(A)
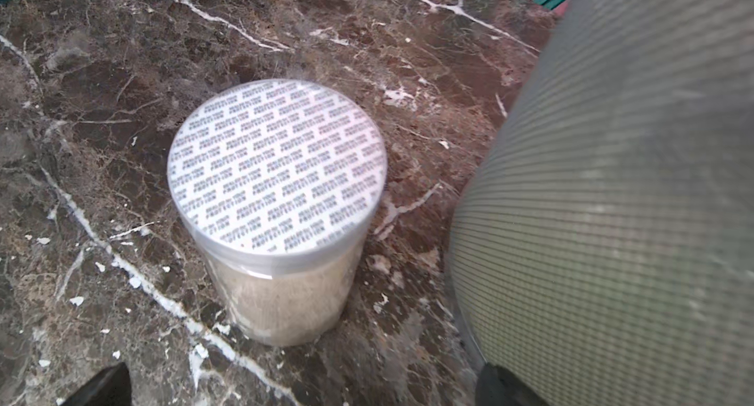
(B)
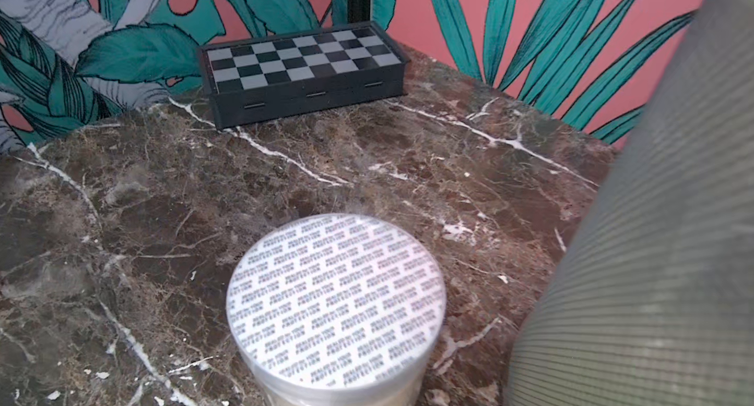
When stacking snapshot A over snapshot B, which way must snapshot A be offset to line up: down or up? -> down
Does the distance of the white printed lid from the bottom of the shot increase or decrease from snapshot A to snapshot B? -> decrease
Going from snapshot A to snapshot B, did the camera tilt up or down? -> up
